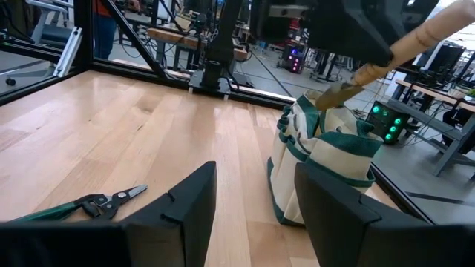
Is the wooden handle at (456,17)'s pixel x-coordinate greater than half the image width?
yes
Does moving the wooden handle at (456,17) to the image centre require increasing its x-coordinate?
no
